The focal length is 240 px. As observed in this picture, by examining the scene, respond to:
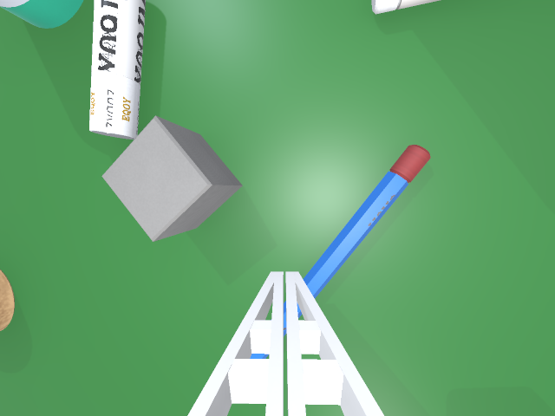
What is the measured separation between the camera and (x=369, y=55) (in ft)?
0.309

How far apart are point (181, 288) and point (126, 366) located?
0.060m

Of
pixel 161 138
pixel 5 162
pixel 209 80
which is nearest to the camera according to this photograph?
pixel 161 138

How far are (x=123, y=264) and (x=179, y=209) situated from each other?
7.2 centimetres

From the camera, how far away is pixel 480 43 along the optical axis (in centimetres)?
8.7

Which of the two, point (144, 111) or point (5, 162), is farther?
point (5, 162)

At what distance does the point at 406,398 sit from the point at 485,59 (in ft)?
0.456

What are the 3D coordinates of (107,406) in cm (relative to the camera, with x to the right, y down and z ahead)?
(-9.8, 11.5, 13.7)

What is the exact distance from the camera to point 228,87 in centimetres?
10.7

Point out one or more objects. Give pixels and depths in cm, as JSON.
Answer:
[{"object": "battery", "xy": [116, 67], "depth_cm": 9.9}, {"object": "pencil", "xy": [362, 223], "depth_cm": 9.2}, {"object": "block", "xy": [170, 179], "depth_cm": 8.1}]

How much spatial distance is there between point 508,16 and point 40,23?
206mm

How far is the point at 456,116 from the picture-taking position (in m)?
0.090

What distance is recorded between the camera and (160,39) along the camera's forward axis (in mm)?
111

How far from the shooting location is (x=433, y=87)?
9.1 cm

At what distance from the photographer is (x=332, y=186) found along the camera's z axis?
0.101m

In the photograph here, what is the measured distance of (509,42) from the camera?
85 mm

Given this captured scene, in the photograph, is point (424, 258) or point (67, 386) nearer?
point (424, 258)

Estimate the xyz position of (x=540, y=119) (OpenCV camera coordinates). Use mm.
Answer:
(94, -32, 85)
